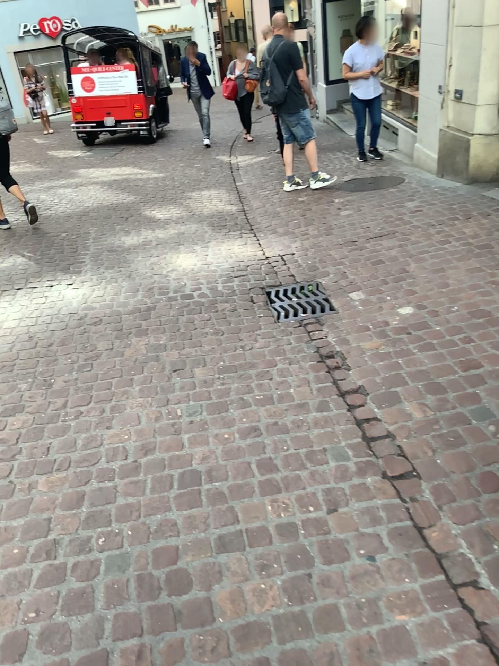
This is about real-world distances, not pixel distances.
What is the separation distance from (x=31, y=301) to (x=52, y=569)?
2.27 meters

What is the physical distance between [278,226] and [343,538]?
336 cm

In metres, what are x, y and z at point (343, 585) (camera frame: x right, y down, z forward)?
(0.28, 0.77, 1.63)

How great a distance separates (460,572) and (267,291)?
2242 millimetres

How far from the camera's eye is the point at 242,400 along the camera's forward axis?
250 centimetres

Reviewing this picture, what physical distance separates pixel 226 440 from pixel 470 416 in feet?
3.25

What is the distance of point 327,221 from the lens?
4715 mm

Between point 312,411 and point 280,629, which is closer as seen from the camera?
point 280,629

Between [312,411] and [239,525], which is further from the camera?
[312,411]

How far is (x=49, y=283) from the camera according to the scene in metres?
3.93

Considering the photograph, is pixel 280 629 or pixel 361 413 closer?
pixel 280 629

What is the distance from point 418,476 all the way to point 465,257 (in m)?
2.08

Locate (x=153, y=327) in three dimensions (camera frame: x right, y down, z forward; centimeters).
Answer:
(-55, 1, 320)

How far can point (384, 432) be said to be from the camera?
2.23 m

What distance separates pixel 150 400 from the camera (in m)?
2.54

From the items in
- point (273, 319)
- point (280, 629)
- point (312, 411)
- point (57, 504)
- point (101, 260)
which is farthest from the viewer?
point (101, 260)

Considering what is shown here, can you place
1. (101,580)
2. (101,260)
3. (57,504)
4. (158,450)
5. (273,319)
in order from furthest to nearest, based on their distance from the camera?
(101,260) > (273,319) > (158,450) > (57,504) > (101,580)

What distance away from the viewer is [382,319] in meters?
3.07

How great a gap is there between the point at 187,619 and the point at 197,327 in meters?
1.82

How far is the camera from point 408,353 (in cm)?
272

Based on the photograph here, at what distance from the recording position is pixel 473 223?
4.18 meters

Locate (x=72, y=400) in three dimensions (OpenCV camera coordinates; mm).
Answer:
(-816, 348, 2564)

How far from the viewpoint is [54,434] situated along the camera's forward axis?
7.68 ft
